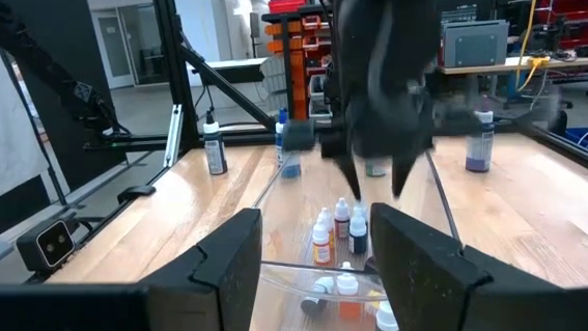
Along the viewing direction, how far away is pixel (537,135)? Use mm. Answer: 664
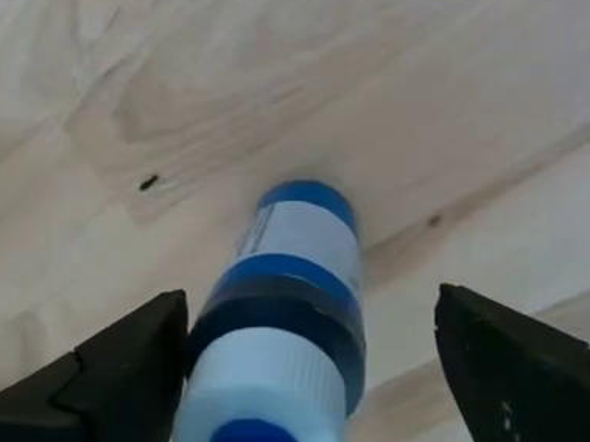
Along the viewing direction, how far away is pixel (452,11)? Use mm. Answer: 139
